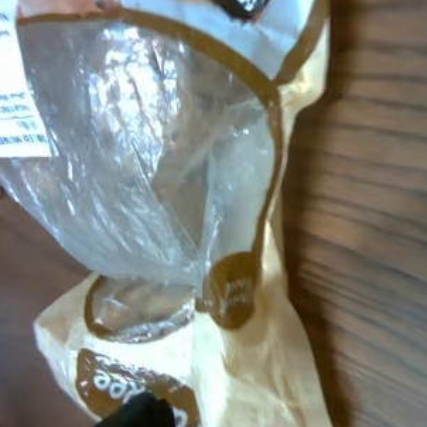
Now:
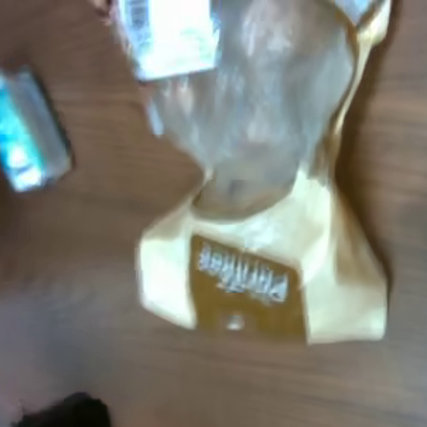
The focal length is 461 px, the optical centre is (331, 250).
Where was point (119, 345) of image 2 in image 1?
[60, 395]
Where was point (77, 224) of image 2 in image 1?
[9, 256]
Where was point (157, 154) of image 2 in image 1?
hidden
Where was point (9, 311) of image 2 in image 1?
out of view
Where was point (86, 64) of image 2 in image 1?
hidden
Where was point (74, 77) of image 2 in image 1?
out of view
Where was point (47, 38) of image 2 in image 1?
out of view
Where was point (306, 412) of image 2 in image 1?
out of view
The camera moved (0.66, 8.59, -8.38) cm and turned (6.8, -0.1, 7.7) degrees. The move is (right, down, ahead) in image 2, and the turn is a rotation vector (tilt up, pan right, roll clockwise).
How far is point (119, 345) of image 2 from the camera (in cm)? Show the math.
Match in image 1: (60, 395)
Lens distortion: small
Corrected for the turn = (60, 395) rotated by (-6.8, 0.1, -7.7) degrees = (74, 495)
Disparity in y = 495 - 345 = 150 px
Pixels from centre = 495 - 250 = 245 px
Depth = (focal length * move down - pixels from centre * move ahead) / disparity = (461 * 8.59 - 245 * (-8.38)) / 150 = (3959.99 - (-2053.1)) / 150 = 6013.09 / 150 = 40.1 cm
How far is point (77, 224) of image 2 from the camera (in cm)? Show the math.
Match in image 1: (9, 256)
Lens distortion: small
Corrected for the turn = (9, 256) rotated by (-6.8, 0.1, -7.7) degrees = (13, 355)
Disparity in y = 355 - 224 = 131 px
Pixels from centre = 355 - 250 = 105 px
Depth = (focal length * move down - pixels from centre * move ahead) / disparity = (461 * 8.59 - 105 * (-8.38)) / 131 = (3959.99 - (-879.9)) / 131 = 4839.89 / 131 = 36.9 cm
